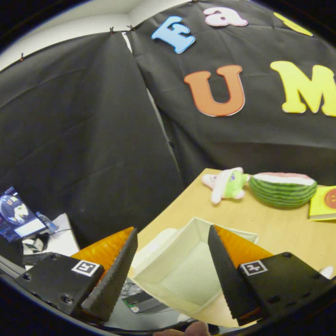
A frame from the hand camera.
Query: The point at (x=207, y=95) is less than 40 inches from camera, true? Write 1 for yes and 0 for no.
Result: 1
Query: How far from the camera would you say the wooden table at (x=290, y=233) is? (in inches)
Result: 12.8 inches
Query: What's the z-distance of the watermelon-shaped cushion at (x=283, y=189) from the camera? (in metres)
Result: 0.409 metres
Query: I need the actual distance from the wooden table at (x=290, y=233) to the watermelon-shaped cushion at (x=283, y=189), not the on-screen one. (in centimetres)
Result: 18.9 centimetres
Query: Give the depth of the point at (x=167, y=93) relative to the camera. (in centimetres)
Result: 72.8 centimetres
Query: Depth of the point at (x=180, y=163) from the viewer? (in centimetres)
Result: 100.9 centimetres
